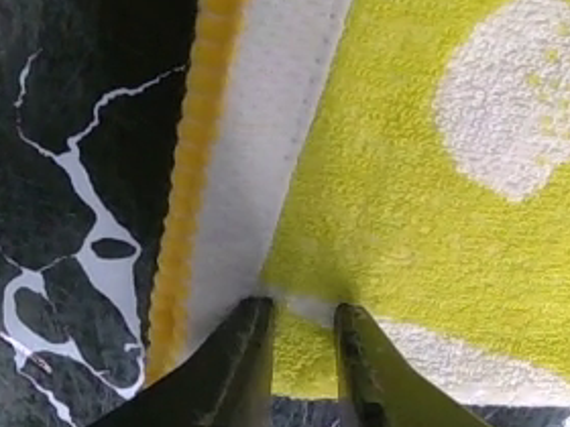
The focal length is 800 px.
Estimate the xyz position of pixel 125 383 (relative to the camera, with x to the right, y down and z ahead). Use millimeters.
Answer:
(-31, 33, 156)

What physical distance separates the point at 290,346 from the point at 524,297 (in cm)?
4.6

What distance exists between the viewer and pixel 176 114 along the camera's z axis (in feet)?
0.409

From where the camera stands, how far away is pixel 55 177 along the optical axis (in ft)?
0.417

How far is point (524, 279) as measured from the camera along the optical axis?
0.485ft

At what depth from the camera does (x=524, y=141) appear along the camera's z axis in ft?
0.428

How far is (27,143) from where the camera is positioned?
0.403ft

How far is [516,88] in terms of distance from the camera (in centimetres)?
12.4

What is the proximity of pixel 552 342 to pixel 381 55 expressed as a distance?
76mm

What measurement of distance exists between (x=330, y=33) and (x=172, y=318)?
2.28 inches

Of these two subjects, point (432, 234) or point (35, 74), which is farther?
point (432, 234)

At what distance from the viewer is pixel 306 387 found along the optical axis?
15.6 centimetres

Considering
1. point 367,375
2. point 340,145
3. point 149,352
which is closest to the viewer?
point 367,375

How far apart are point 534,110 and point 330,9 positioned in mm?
39

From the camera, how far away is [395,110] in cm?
12.3

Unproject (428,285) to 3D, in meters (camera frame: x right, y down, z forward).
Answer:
(0.026, 0.013, 0.145)

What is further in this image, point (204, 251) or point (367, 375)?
point (204, 251)

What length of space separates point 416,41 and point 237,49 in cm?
2.7

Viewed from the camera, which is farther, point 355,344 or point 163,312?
point 163,312

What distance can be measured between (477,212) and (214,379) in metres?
0.059

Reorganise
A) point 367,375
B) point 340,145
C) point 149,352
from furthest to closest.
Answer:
point 149,352
point 340,145
point 367,375

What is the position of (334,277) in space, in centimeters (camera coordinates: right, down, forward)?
(0.9, 1.1, 14.1)

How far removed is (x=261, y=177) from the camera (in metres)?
0.126
